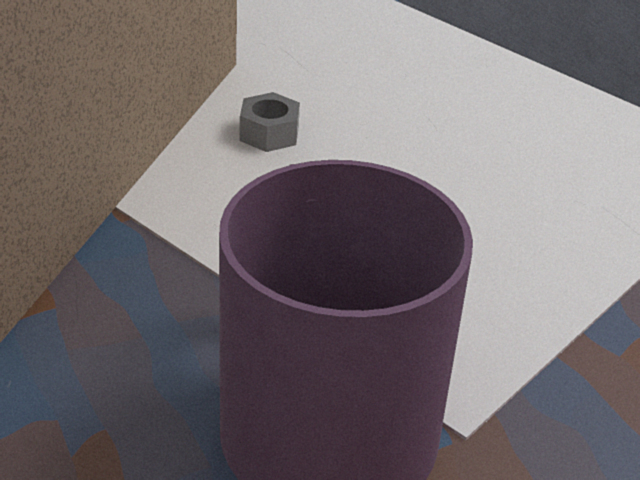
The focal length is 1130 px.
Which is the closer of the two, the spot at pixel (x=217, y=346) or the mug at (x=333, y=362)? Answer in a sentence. It's the mug at (x=333, y=362).
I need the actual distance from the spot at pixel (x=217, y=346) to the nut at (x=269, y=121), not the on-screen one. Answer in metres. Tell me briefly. About 0.161 m apart.
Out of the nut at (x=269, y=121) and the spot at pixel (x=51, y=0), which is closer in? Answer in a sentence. That's the spot at pixel (x=51, y=0).
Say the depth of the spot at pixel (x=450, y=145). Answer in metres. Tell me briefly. Depth: 0.644 m.
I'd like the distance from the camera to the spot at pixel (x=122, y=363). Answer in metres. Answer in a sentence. It's about 0.497 m away.
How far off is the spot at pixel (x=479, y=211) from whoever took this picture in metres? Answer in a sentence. The camera is 0.596 m from the spot at pixel (x=479, y=211).
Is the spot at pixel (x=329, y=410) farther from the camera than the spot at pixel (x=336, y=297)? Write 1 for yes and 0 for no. 0
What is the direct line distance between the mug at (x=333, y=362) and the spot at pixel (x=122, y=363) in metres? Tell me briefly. Around 0.147 m.
